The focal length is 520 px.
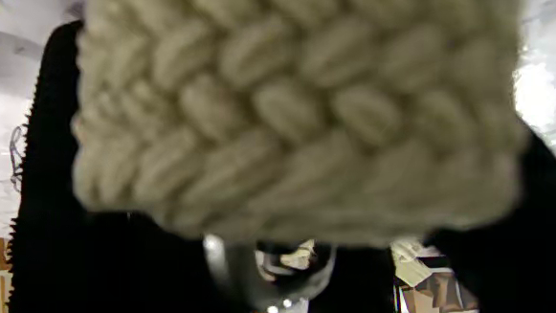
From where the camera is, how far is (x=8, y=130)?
154mm

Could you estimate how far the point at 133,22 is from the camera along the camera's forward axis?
59 mm

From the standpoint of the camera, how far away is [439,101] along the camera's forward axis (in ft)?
0.195

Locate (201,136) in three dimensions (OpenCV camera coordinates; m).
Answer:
(-0.009, -0.002, 0.059)

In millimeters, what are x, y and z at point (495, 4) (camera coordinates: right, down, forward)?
(22, -16, 61)

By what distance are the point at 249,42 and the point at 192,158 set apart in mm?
14

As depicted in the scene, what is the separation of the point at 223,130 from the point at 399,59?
0.020 meters

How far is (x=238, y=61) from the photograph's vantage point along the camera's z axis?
0.189ft

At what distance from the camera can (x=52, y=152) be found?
74 millimetres

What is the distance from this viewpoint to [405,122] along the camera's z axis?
59mm

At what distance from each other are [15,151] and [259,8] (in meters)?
0.152

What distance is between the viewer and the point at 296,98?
58 millimetres

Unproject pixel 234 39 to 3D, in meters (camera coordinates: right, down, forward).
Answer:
(-0.005, -0.013, 0.057)

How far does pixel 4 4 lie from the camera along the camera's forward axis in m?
0.085

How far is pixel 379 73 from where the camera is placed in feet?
0.191

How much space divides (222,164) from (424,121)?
22mm
